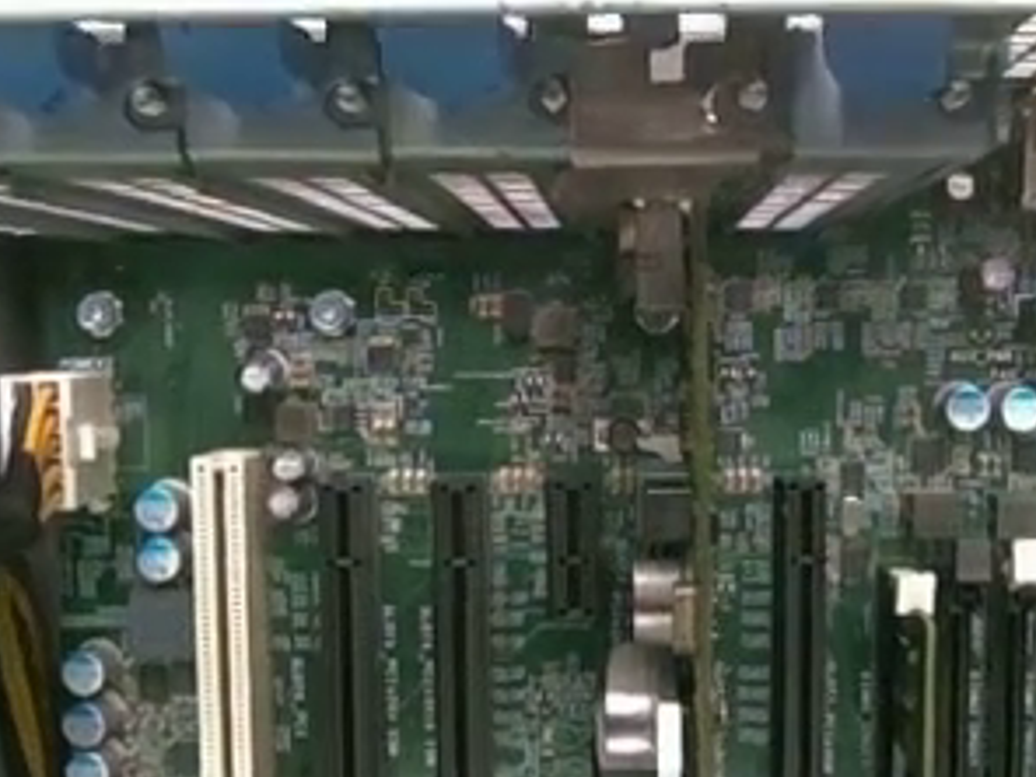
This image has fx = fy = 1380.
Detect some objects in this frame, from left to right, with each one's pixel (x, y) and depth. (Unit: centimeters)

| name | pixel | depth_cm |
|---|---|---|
| blue capacitor | [85, 670] | 24.4 |
| blue capacitor | [85, 726] | 24.4 |
| blue capacitor | [159, 561] | 24.3 |
| blue capacitor | [162, 509] | 24.2 |
| blue capacitor | [964, 404] | 24.6 |

